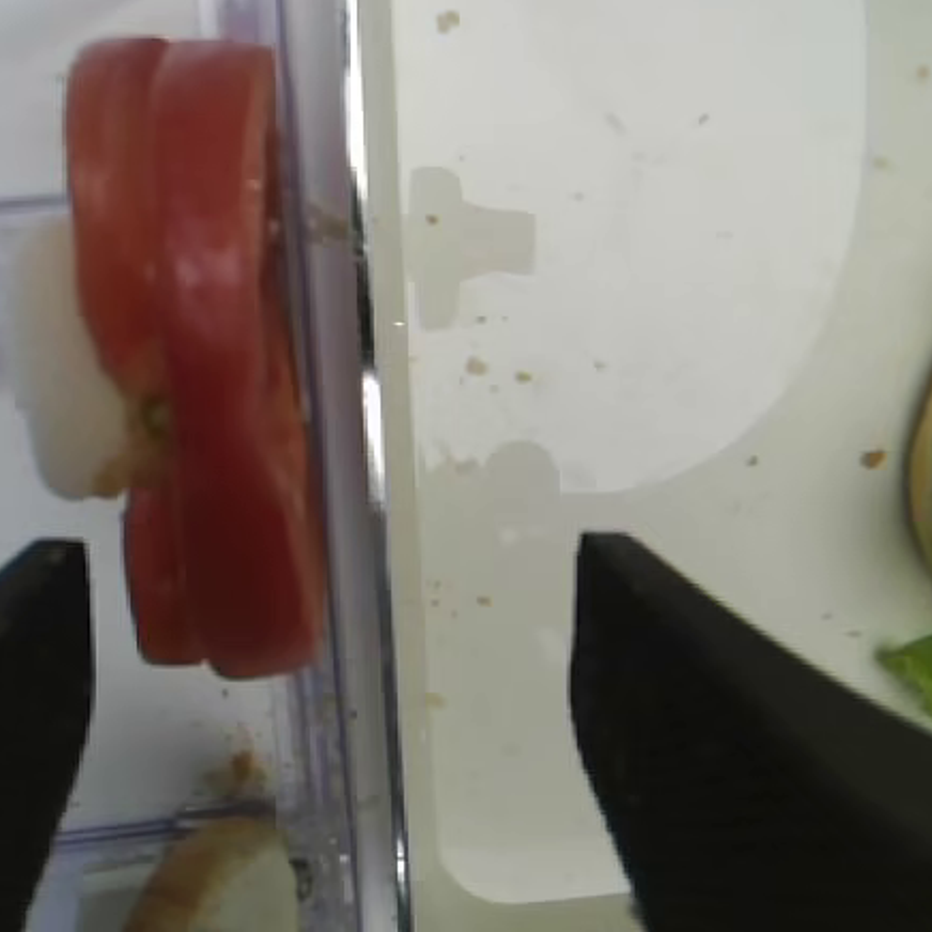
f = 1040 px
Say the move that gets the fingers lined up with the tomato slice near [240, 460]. 1.2 centimeters left; 1.2 centimeters up
